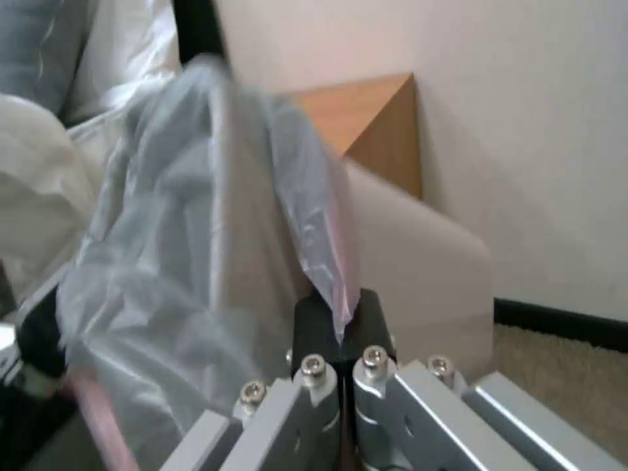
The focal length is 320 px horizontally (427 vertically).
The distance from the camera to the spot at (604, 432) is 55.0 cm.
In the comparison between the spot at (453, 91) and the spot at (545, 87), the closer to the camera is the spot at (545, 87).
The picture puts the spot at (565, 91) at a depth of 49.4 cm.
